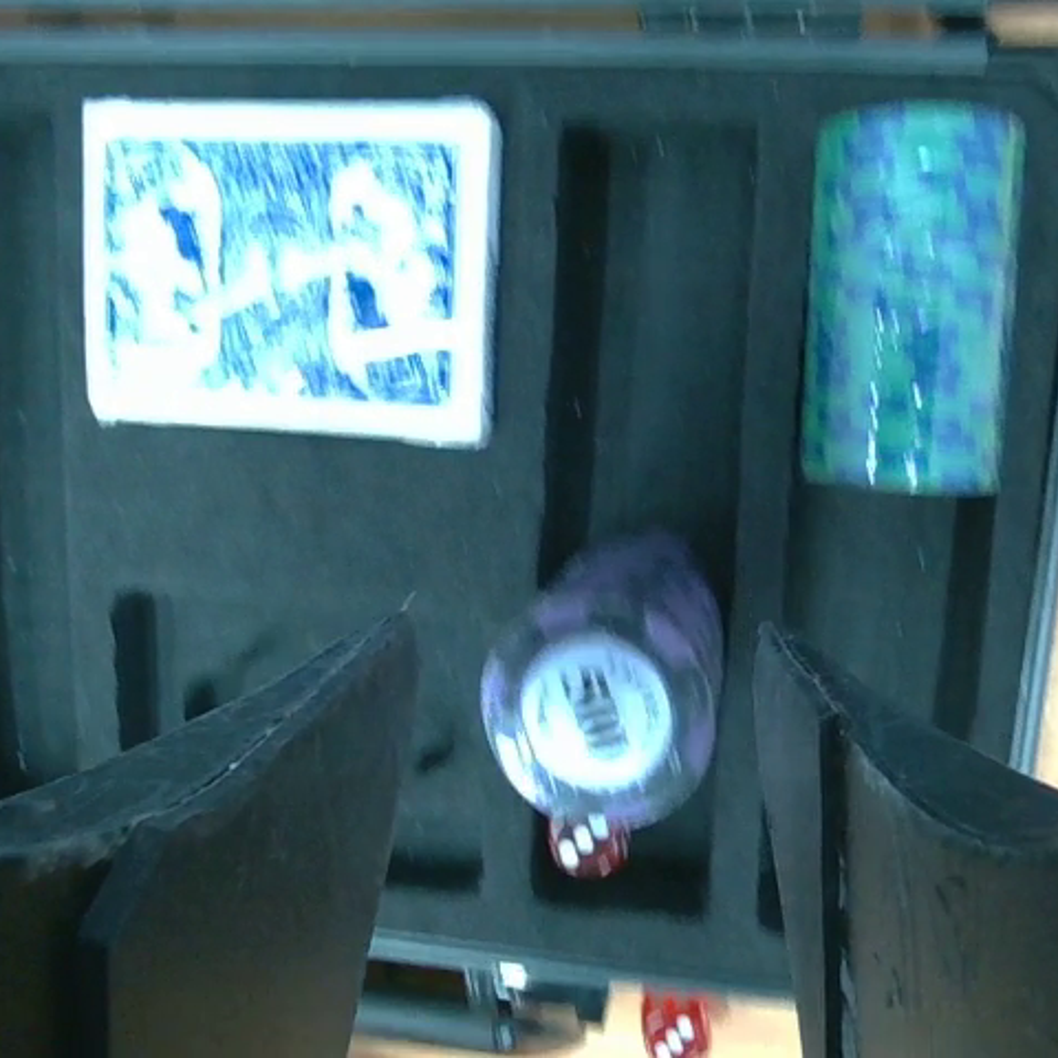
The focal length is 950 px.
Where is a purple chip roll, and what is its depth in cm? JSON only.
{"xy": [605, 666], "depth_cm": 16.0}
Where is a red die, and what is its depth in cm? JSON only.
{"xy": [598, 858], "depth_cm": 22.1}
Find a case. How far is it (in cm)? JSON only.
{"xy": [7, 578], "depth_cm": 24.9}
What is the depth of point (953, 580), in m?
0.216
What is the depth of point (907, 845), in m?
0.066
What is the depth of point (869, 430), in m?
0.178
